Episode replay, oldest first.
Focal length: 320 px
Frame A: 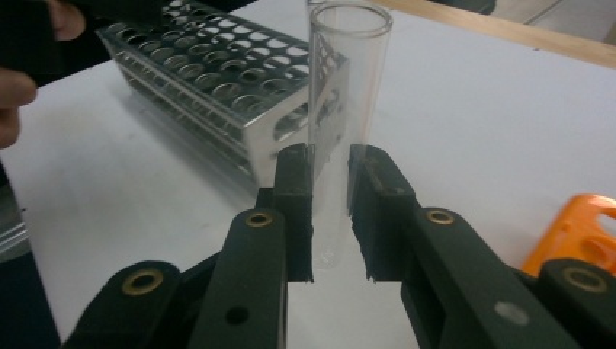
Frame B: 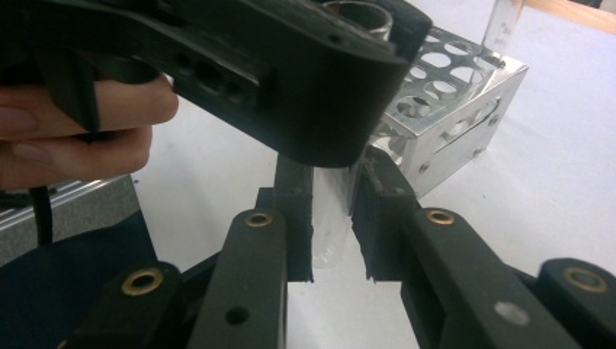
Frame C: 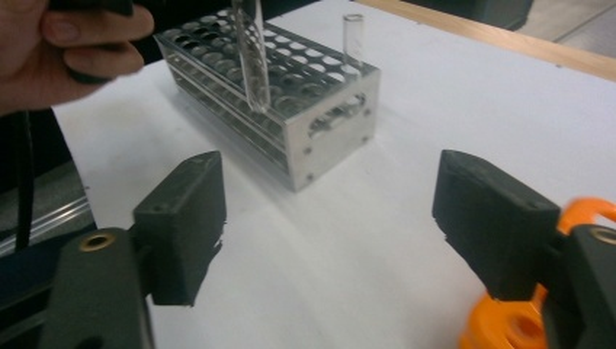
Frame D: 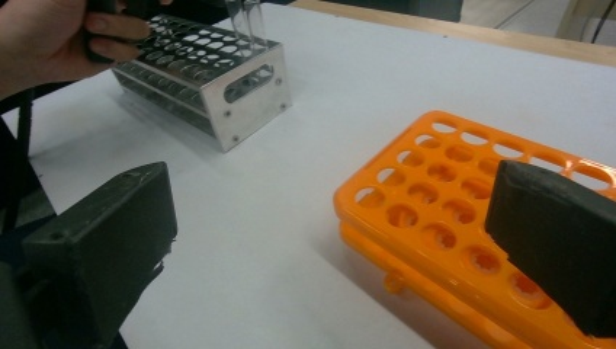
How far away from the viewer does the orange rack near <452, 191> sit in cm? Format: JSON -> {"value_cm": 18.7}
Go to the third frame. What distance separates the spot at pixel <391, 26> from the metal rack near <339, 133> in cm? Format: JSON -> {"value_cm": 30.4}
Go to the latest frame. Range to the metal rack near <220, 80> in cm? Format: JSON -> {"value_cm": 28.3}
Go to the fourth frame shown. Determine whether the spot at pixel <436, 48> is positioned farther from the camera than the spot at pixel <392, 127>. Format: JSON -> {"value": true}
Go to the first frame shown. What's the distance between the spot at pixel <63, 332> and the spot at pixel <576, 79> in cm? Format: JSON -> {"value_cm": 47.2}
